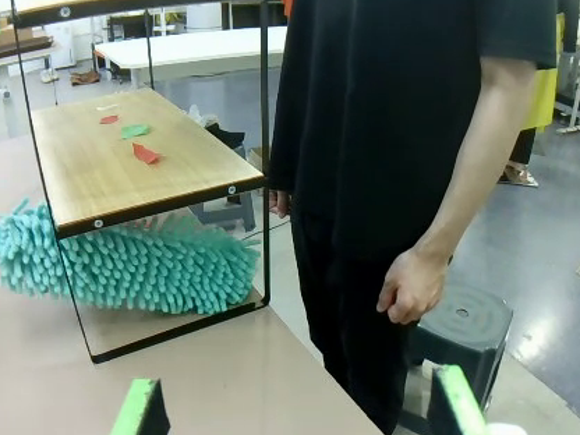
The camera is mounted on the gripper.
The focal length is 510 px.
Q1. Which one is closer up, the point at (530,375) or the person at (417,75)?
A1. The person at (417,75).

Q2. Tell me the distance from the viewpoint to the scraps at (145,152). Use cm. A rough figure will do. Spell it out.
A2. Fifty-three centimetres.

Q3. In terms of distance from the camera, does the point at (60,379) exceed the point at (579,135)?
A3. No.

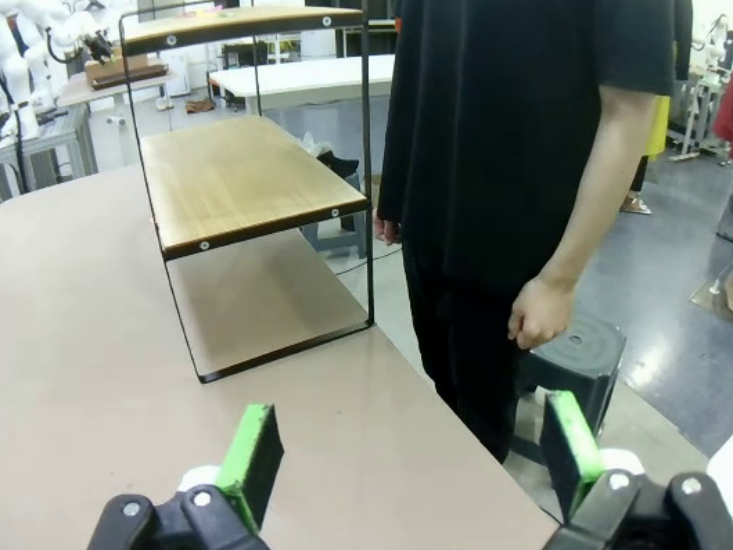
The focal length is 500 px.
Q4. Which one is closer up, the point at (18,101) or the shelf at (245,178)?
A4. The shelf at (245,178).

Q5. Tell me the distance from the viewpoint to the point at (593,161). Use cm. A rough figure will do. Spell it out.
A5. Fifty-three centimetres.

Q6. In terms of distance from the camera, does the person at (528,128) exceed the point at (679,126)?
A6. No.

